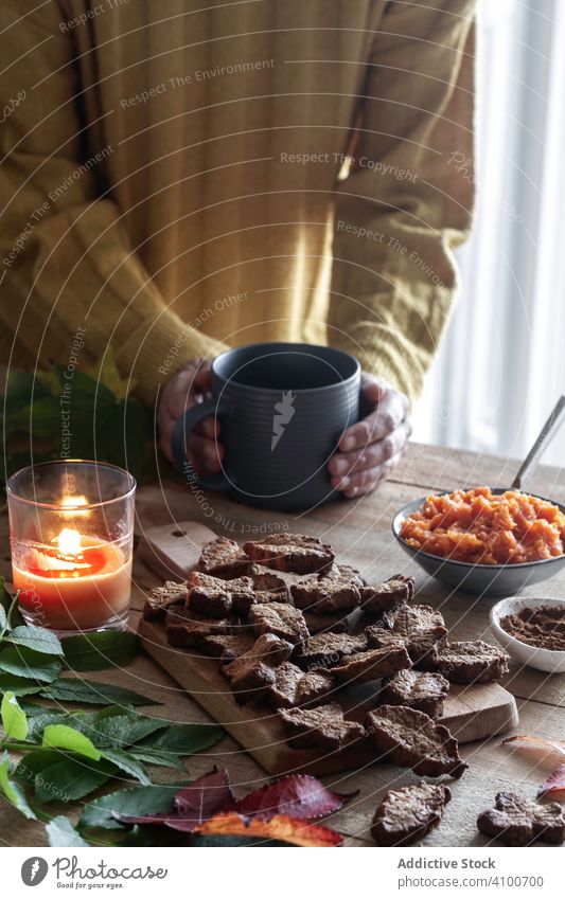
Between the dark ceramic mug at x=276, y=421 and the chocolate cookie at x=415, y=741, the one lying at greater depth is the dark ceramic mug.
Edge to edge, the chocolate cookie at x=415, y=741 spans 29 mm.
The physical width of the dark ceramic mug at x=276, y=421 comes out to 113 mm.
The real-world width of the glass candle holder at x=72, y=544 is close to 69 mm.
